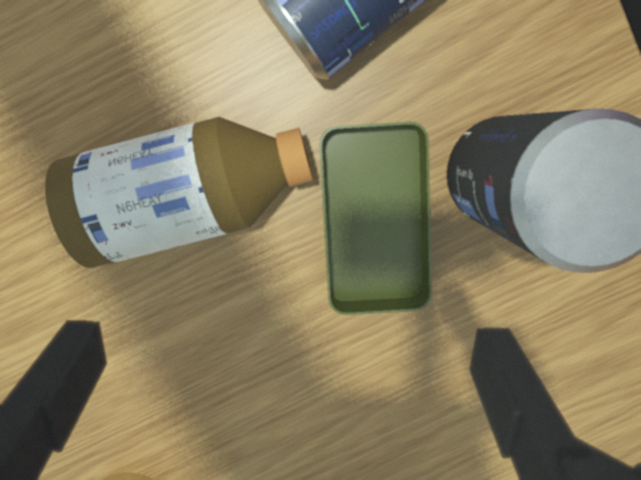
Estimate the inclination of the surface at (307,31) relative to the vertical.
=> About 68°.
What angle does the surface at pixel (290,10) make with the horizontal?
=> About 1°.
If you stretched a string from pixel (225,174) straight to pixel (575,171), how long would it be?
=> About 15.8 centimetres.
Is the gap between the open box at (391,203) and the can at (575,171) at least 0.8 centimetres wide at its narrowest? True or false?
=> True.
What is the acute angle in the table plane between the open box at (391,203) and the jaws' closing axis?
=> About 85°.
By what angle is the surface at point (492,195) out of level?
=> About 90°.
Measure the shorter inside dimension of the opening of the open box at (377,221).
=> About 5.8 centimetres.
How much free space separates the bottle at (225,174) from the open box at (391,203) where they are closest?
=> About 0.5 centimetres.
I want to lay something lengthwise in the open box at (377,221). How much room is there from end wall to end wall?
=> About 10.8 centimetres.
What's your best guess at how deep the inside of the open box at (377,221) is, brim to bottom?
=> About 2.3 centimetres.
